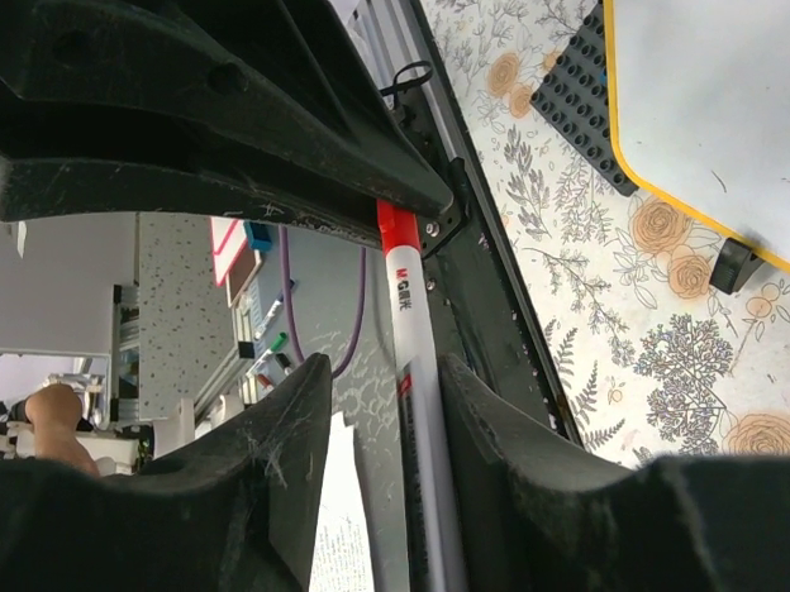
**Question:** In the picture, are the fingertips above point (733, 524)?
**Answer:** Yes.

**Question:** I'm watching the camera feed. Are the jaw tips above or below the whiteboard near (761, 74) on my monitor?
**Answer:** Below.

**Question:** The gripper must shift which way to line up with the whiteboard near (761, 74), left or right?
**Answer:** Right.

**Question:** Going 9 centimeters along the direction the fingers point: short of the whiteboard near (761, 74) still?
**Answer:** Yes.

